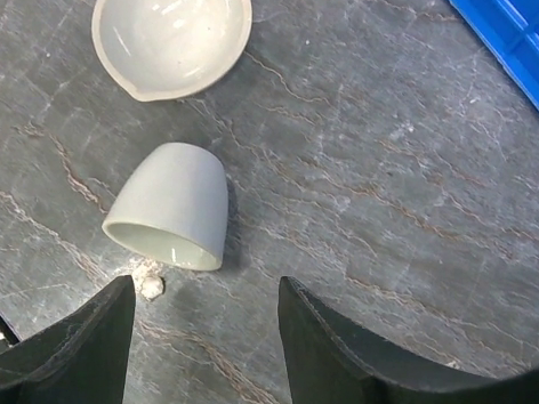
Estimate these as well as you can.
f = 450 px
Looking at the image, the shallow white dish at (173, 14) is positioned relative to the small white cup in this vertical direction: up.
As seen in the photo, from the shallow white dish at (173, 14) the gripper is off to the right.
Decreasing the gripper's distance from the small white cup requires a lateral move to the left.
